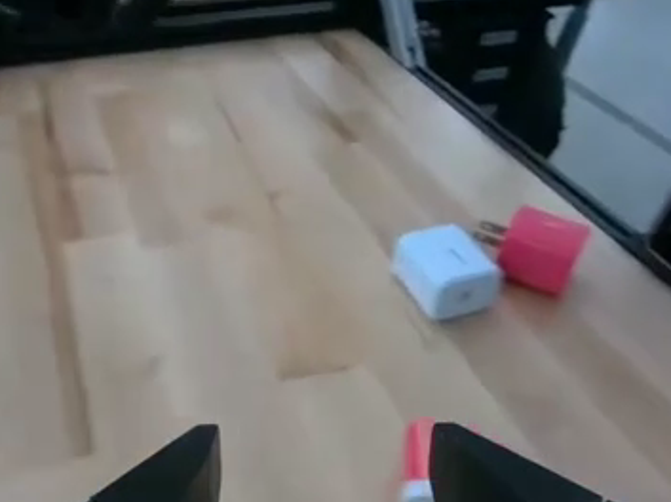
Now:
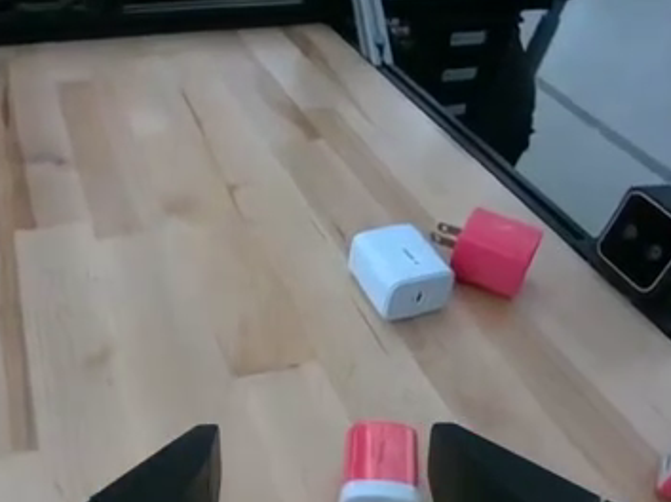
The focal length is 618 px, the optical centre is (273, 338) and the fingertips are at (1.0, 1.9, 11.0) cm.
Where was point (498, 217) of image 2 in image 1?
[544, 214]
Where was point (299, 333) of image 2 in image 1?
[346, 336]
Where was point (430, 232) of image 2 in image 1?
[474, 232]
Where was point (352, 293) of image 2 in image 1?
[398, 295]
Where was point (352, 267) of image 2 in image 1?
[397, 268]
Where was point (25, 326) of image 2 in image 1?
[77, 334]
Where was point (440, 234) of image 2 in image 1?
[483, 233]
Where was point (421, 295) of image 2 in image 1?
[468, 294]
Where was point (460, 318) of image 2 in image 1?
[509, 317]
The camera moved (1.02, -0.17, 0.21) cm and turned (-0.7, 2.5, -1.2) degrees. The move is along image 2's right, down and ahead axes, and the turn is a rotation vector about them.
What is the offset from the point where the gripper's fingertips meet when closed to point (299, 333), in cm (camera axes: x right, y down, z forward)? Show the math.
Match in image 1: (346, 336)
Lens distortion: small
With the camera's turn undone = (346, 336) rotated by (0.7, -2.5, 1.2) degrees = (319, 330)
Shift in x = 319 - 299 = 20 px
Pixels from centre = 319 - 273 = 46 px
Depth = (focal length * move right - pixels from centre * move ahead) / shift = (618 * 1.02 - 46 * 0.21) / 20 = (630.36 - 9.66) / 20 = 620.7 / 20 = 31.0 cm
Right of the camera = (x - centre x) * depth / focal length = (299 - 273) * 31.0 / 618 = 1.3 cm
Down from the camera = (y - centre y) * depth / focal length = (333 - 338) * 31.0 / 618 = -0.3 cm
From the fingertips = (right, down, depth) - fingertips = (1.3, -0.3, 31.0) - (1.0, 1.9, 11.0) = (0.3, -2.2, 20.0) cm
Would the fingertips close on that exact spot? no
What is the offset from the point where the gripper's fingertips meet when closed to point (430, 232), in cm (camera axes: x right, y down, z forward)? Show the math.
Match in image 1: (474, 232)
Lens distortion: small
With the camera's turn undone = (474, 232) rotated by (0.7, -2.5, 1.2) degrees = (447, 230)
Shift in x = 447 - 430 = 17 px
Pixels from centre = 447 - 273 = 174 px
Depth = (focal length * move right - pixels from centre * move ahead) / shift = (618 * 1.02 - 174 * 0.21) / 17 = (630.36 - 36.54) / 17 = 593.82 / 17 = 34.9 cm
Right of the camera = (x - centre x) * depth / focal length = (430 - 273) * 34.9 / 618 = 8.9 cm
Down from the camera = (y - centre y) * depth / focal length = (232 - 338) * 34.9 / 618 = -6.0 cm
From the fingertips = (right, down, depth) - fingertips = (8.9, -6.0, 34.9) - (1.0, 1.9, 11.0) = (7.9, -7.9, 23.9) cm
Would the fingertips close on that exact spot? no
